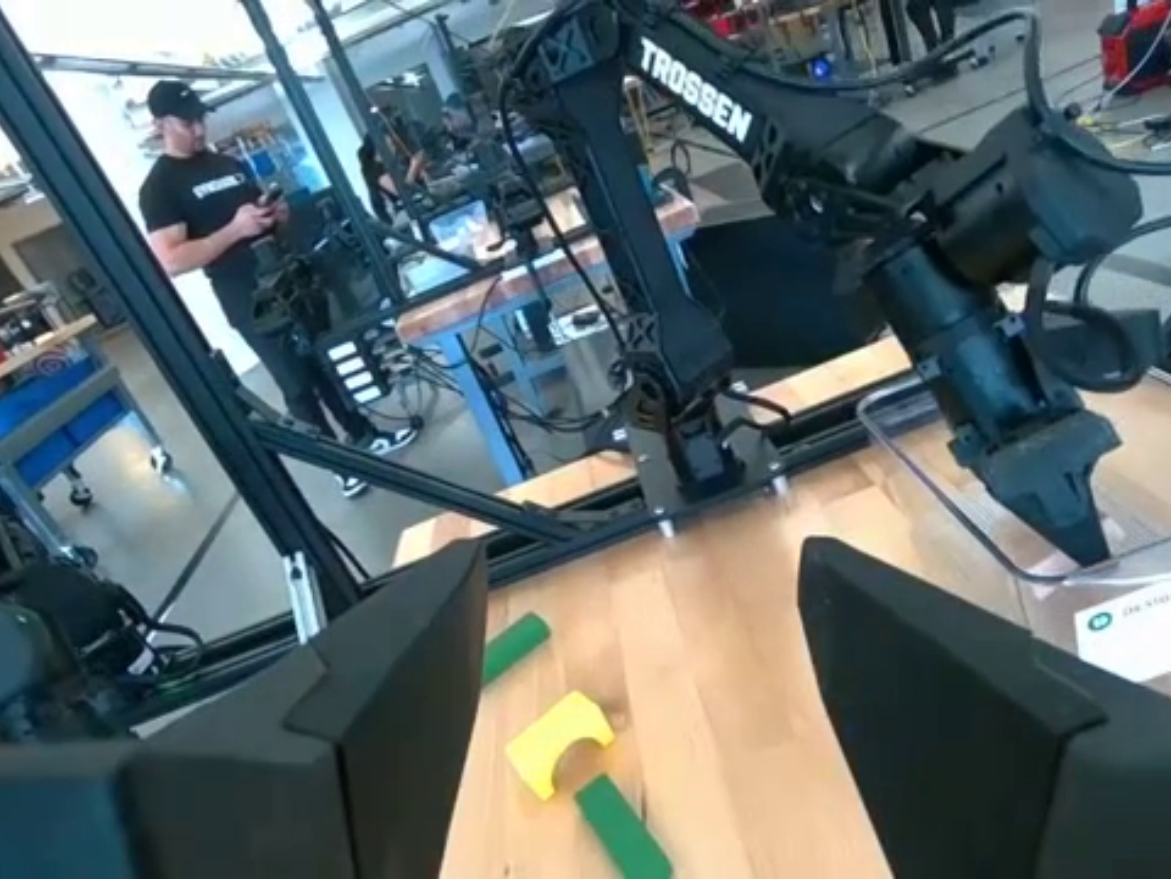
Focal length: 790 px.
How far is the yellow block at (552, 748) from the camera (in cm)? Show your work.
Real size: about 6.4 cm
Opposite edges: (520, 777), (599, 708)
Size in the image = sqrt((599 - 520)^2 + (777 - 708)^2) = 105 px
Depth = focal length * real size / size in the image = 790 * 6.4 / 105 = 48.2 cm
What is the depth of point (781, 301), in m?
2.54
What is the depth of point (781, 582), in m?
0.58
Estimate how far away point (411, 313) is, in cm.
192.3
